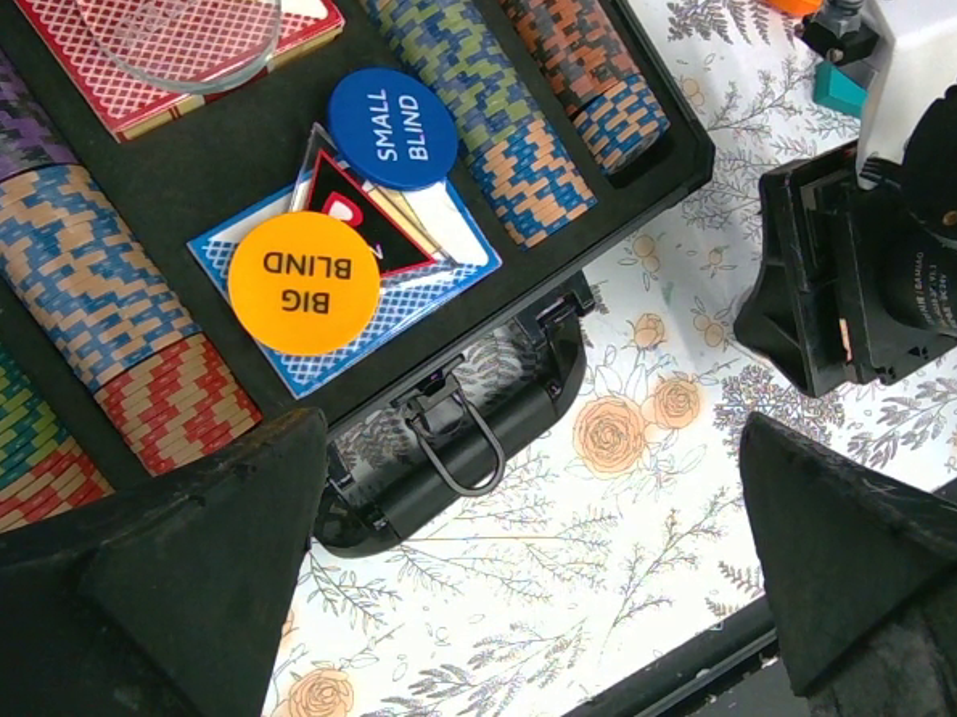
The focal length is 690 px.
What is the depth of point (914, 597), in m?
0.08
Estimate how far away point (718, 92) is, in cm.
38.1
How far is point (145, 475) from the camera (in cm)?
23.0
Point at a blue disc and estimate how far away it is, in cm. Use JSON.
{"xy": [394, 131], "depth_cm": 24.9}
